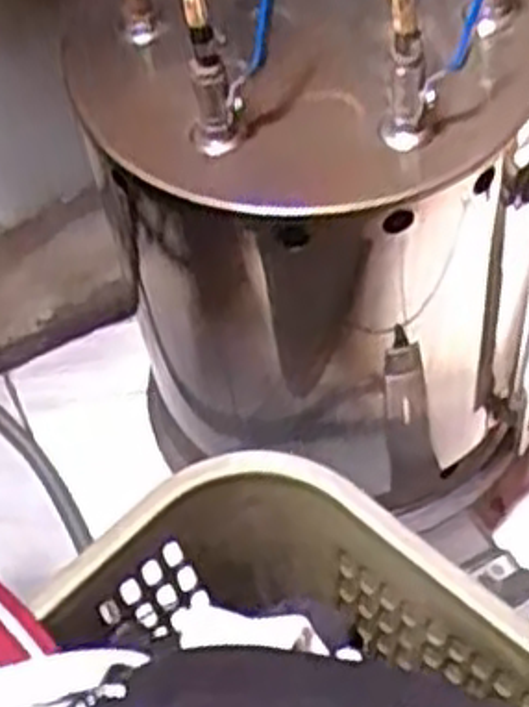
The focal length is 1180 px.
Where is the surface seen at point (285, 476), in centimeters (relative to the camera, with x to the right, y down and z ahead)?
(1.2, 6.7, 63.8)

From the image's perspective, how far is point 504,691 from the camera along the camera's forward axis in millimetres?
628

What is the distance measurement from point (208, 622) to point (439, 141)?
39.7cm

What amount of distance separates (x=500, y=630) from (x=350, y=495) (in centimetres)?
10.8

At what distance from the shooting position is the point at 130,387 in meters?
1.45

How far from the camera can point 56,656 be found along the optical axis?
59.6 cm

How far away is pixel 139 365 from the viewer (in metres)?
1.45

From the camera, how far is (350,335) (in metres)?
1.22

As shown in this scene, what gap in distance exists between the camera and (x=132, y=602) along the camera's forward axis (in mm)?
664

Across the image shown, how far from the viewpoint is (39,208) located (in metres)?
1.31

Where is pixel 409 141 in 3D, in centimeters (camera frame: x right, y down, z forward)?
(10.5, -15.1, 86.8)

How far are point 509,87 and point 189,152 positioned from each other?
23.7 cm

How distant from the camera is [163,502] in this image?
2.104ft

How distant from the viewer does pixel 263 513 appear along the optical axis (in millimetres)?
666

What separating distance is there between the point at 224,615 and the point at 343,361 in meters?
0.62

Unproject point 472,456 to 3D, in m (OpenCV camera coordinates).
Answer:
(0.209, 0.103, 1.174)
